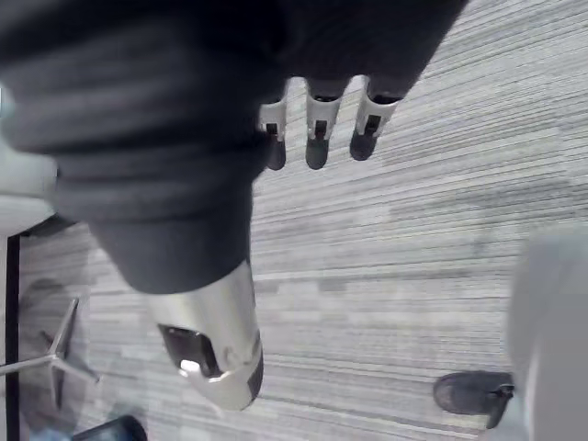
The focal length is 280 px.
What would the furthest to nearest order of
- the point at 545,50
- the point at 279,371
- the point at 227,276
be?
the point at 279,371 → the point at 545,50 → the point at 227,276

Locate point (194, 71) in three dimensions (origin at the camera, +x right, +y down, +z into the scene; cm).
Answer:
(-1.3, -2.2, 3.9)

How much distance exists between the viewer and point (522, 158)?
0.452 m

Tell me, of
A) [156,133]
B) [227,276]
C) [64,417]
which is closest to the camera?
[156,133]

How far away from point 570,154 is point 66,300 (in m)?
1.700

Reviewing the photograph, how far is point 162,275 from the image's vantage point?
0.063 metres

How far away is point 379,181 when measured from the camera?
0.563 metres

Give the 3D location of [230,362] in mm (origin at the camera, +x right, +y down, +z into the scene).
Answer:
(-17, 40, 84)

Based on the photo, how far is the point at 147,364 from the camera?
896mm

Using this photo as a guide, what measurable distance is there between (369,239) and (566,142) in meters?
0.338

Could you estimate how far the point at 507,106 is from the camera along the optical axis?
1.539 ft

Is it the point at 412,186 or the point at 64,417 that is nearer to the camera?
the point at 412,186

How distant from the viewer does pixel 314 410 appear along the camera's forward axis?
584mm

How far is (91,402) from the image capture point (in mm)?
1054

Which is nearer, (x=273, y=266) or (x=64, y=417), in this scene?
(x=273, y=266)

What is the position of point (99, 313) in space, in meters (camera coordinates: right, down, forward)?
(-0.730, 0.328, 1.084)

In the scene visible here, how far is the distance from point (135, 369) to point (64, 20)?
112.7 centimetres

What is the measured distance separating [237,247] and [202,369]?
46 mm

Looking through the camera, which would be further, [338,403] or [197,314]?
[338,403]

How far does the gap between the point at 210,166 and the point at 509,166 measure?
570mm

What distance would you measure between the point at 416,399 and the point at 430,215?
330 mm

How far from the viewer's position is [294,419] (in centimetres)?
60.6

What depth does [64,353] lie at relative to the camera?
3.911 feet
